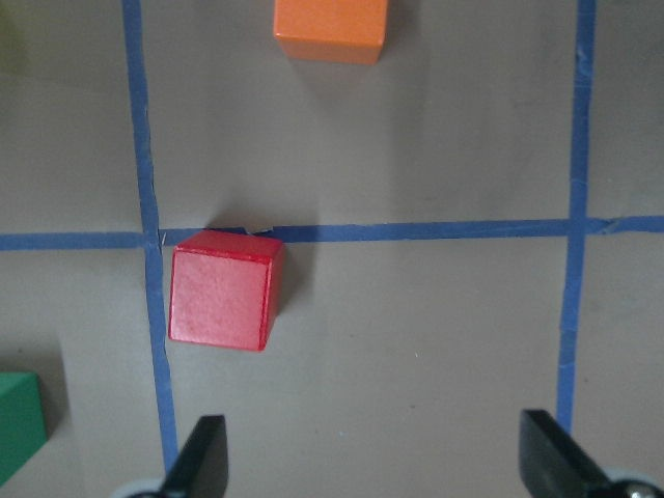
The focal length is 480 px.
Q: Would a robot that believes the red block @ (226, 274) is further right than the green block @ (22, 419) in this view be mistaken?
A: no
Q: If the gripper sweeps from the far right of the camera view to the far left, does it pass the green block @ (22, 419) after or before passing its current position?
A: after
